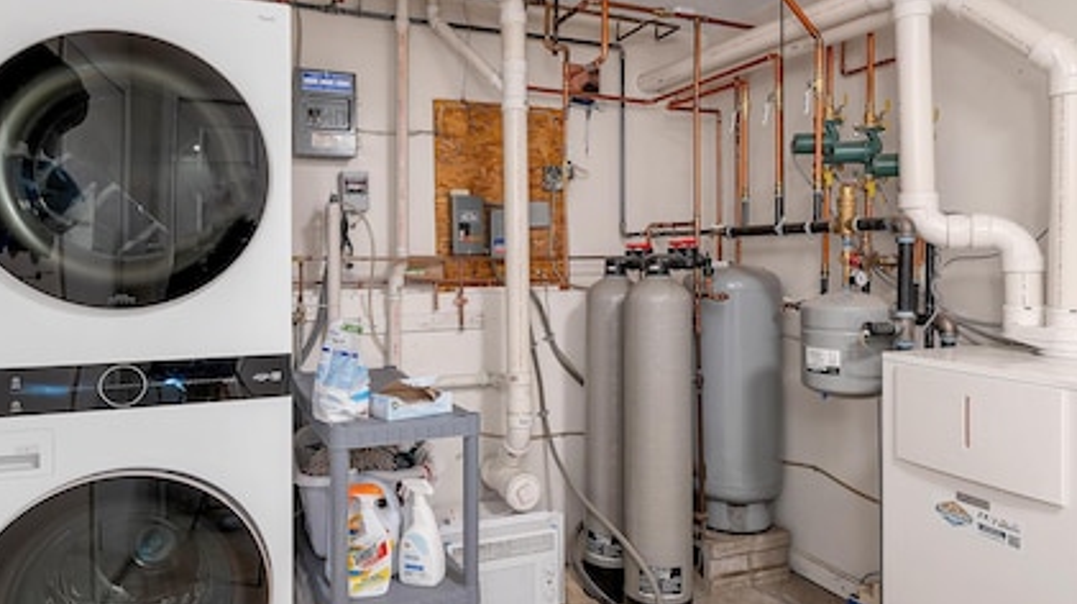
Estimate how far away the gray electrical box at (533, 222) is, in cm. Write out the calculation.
Edge pixels: (486, 224), (553, 224)
Physical size ≈ 29.4 cm
Size in pixels = 553 - 486 = 67 px
Focal length ≈ 740 px
Depth = focal length × physical size / size in pixels = 740 × 29.4 / 67 = 324.7 cm
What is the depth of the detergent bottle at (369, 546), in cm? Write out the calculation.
Edge pixels: (372, 479), (372, 597)
Physical size ≈ 30.8 cm
Size in pixels = 597 - 479 = 118 px
Depth = focal length × physical size / size in pixels = 740 × 30.8 / 118 = 193.2 cm
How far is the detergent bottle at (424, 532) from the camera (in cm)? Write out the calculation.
Edge pixels: (421, 478), (421, 587)
Physical size ≈ 29.7 cm
Size in pixels = 587 - 478 = 109 px
Depth = focal length × physical size / size in pixels = 740 × 29.7 / 109 = 201.6 cm
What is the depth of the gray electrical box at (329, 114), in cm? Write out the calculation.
Edge pixels: (325, 69), (325, 160)
Physical size ≈ 35.7 cm
Size in pixels = 160 - 69 = 91 px
Depth = focal length × physical size / size in pixels = 740 × 35.7 / 91 = 290.3 cm
